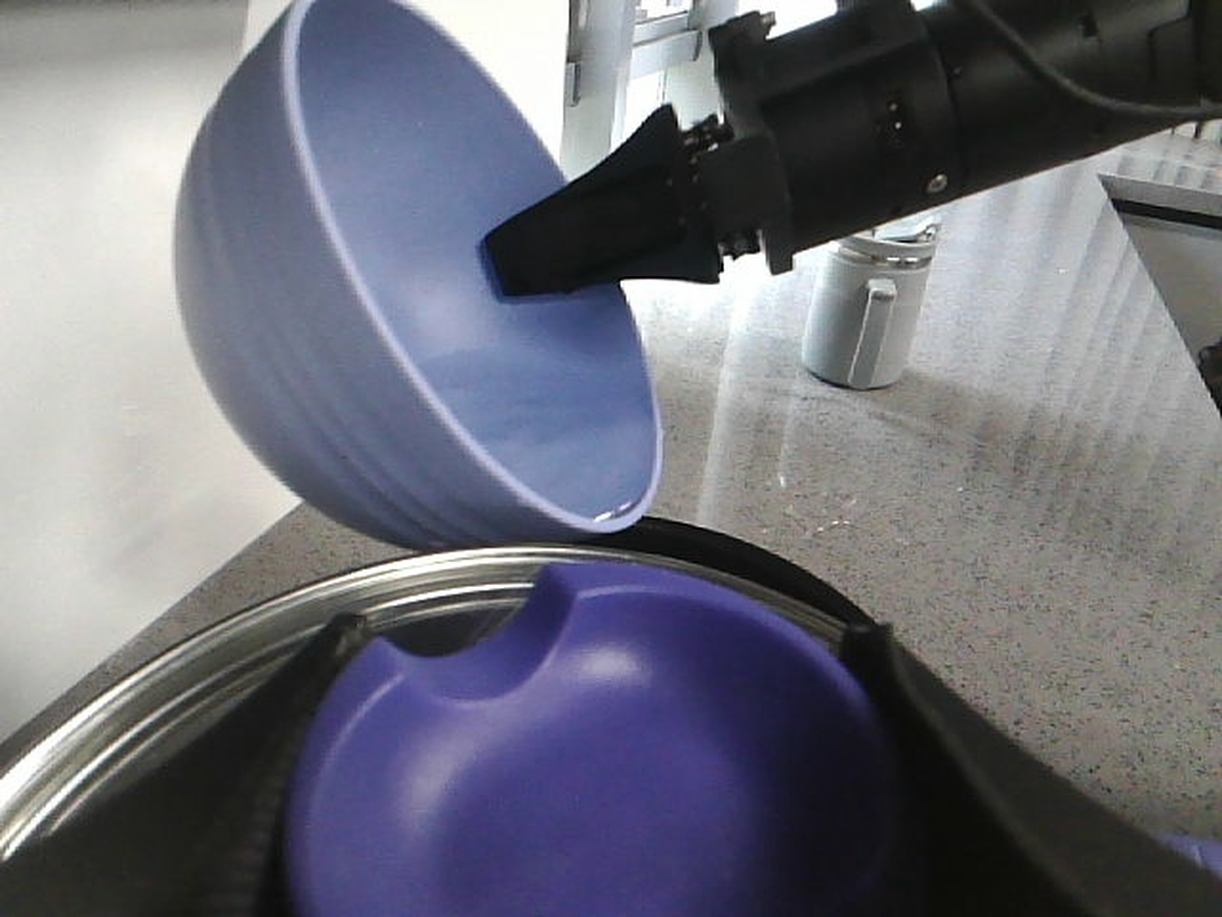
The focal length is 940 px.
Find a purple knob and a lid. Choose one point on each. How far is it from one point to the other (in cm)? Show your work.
Purple knob: pixel (594, 767), depth ≈ 9.1 cm
Lid: pixel (193, 669), depth ≈ 18.4 cm
Difference across the image ≈ 8.1 cm
Depth difference = 18.4 - 9.1 = 9.3 cm
Straight-line distance = √(difference across the image² + depth difference²) = √(8.1² + 9.3²) = 12.3 cm
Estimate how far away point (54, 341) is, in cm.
35.9
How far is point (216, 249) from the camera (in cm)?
19.2
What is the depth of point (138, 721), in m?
0.174
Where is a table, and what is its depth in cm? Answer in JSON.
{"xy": [993, 554], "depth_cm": 58.4}
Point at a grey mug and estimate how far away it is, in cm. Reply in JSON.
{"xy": [869, 308], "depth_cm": 72.1}
